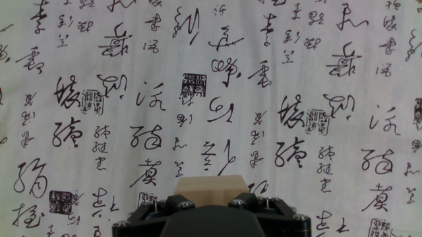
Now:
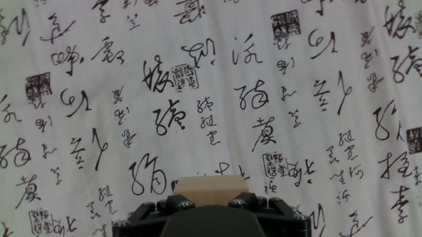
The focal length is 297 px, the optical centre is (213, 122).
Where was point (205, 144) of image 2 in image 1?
[91, 167]
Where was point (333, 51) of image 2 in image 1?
[228, 120]
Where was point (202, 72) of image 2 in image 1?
[109, 102]
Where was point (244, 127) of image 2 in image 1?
[130, 163]
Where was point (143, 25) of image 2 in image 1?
[70, 46]
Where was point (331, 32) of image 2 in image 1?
[231, 104]
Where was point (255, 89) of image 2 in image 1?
[152, 132]
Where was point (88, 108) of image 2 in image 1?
[0, 103]
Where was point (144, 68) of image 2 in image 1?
[58, 83]
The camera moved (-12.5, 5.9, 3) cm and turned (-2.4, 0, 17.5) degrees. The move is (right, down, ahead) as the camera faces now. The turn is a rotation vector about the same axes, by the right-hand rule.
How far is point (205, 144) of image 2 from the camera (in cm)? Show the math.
Match in image 1: (91, 167)
Lens distortion: small
Corrected for the turn = (91, 167) rotated by (2.4, 0, -17.5) degrees = (109, 189)
Parallax in x = 109 - 205 = -96 px
Pixels from centre = 109 - 213 = -104 px
Depth = (focal length × move right - pixels from centre × move ahead) / parallax = (297 × (-12.5) - (-104) × 3) / (-96) = (-3712.5 - (-312)) / (-96) = -3400.5 / (-96) = 35.4 cm
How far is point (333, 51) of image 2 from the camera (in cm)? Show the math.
Match in image 1: (228, 120)
Lens distortion: small
Corrected for the turn = (228, 120) rotated by (2.4, 0, -17.5) degrees = (225, 103)
Parallax in x = 225 - 333 = -108 px
Pixels from centre = 225 - 213 = 12 px
Depth = (focal length × move right - pixels from centre × move ahead) / parallax = (297 × (-12.5) - 12 × 3) / (-108) = (-3712.5 - 36) / (-108) = -3748.5 / (-108) = 34.7 cm
